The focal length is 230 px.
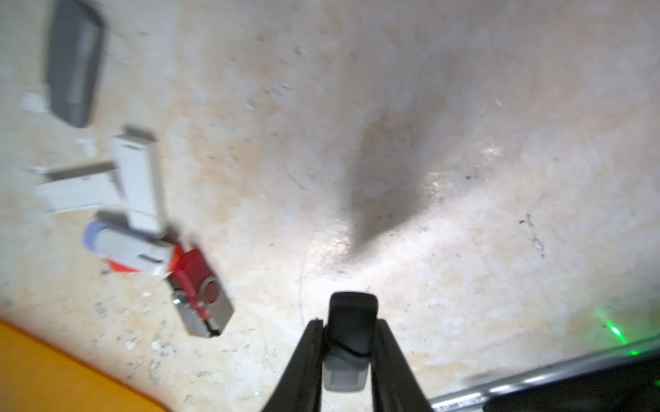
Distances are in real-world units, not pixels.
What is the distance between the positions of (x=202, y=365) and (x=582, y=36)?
0.297 m

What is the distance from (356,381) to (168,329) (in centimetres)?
17.4

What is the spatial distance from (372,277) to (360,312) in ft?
0.173

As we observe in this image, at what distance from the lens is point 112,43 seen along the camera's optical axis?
103 mm

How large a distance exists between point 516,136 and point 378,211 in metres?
0.064

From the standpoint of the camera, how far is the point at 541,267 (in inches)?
4.60

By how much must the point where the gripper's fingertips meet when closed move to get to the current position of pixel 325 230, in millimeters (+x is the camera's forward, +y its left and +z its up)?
(31, 6, 36)

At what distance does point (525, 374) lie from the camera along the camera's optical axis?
148 mm

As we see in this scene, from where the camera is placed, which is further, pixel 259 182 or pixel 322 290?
pixel 322 290

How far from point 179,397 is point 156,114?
0.257 meters

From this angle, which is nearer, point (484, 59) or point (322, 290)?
point (484, 59)

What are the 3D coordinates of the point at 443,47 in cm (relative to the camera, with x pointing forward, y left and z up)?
(8.6, -4.0, 5.4)

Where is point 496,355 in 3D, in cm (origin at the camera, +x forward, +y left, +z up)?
(14.5, -10.1, -9.0)

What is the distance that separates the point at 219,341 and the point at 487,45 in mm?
235

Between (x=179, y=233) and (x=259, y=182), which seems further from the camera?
(x=179, y=233)

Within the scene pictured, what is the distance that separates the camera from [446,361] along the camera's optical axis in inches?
6.06

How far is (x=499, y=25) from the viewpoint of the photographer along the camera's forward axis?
0.082m

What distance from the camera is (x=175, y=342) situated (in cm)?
19.0

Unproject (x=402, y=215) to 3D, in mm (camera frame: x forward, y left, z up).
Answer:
(116, -33, -6)

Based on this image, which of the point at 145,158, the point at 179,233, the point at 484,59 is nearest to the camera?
the point at 484,59

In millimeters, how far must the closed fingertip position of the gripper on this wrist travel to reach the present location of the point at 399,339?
77

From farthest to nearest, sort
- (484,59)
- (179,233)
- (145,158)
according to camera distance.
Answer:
(179,233), (145,158), (484,59)

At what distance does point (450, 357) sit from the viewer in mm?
152

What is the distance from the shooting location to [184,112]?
0.364 feet

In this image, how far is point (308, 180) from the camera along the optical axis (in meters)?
0.115

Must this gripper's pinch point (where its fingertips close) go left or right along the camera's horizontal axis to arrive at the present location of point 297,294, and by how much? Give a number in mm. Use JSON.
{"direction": "left", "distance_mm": 25}

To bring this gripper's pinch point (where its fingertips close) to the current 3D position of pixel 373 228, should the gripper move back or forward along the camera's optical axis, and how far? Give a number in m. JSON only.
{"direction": "forward", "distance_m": 0.026}
